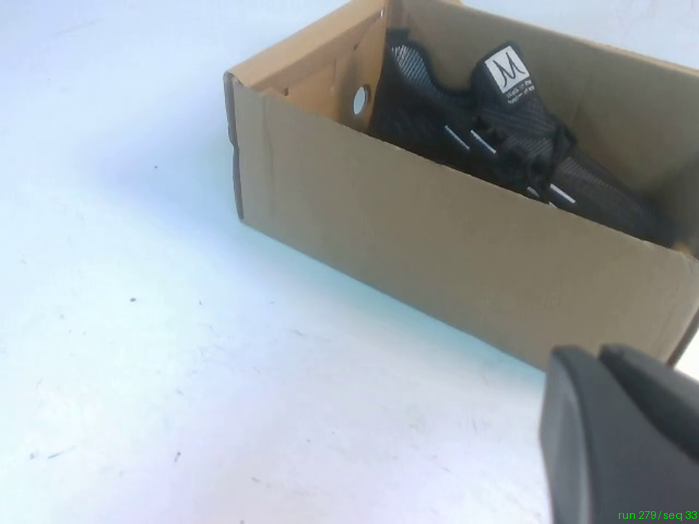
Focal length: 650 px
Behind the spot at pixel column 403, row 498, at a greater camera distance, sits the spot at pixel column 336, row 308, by 10.1 cm.
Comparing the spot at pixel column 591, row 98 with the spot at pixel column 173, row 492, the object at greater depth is the spot at pixel column 591, row 98.
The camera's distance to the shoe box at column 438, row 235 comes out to 40.1 cm.
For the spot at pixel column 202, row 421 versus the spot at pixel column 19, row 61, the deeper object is the spot at pixel column 19, row 61.
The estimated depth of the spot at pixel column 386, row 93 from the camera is 54.2 cm.
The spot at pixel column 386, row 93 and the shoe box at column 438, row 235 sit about 18.9 cm from each other.
